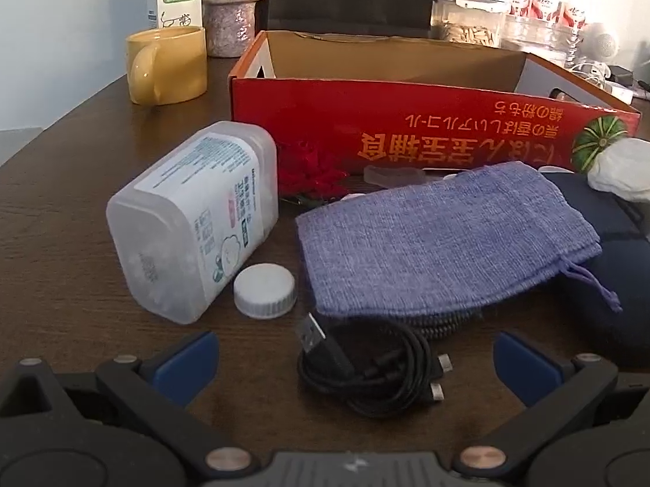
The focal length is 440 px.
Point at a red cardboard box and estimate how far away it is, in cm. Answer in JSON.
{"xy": [384, 101], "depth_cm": 27.5}
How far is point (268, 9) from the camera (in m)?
0.626
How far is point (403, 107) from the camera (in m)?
0.279
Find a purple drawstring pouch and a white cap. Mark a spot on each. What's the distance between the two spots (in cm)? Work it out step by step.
Purple drawstring pouch: at (477, 237), depth ≈ 20.9 cm
White cap: at (264, 287), depth ≈ 19.3 cm
Gap across the image ≈ 10.4 cm
Depth gap = 20.9 − 19.3 = 1.6 cm
Total distance = √(gap across the image² + depth gap²) = √(10.4² + 1.6²) = 10.5 cm
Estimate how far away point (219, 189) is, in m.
0.170
